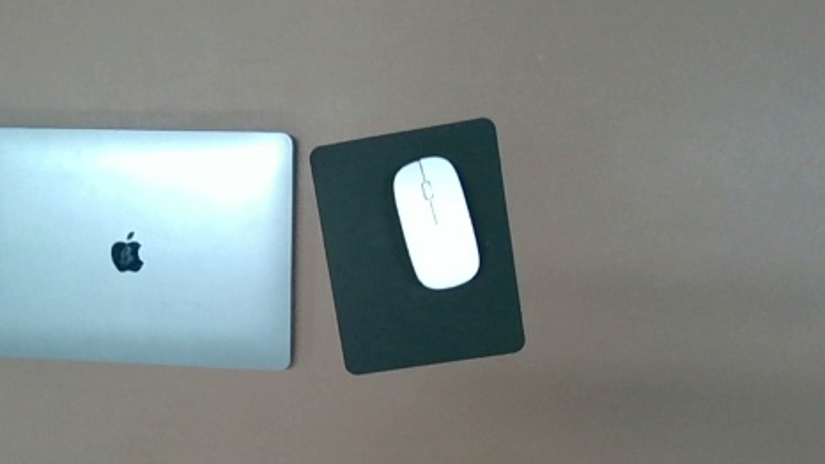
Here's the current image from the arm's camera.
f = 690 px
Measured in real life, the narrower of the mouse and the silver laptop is the mouse.
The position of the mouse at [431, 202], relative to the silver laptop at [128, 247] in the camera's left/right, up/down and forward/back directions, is 271 mm to the right, 35 mm up and 38 mm back.
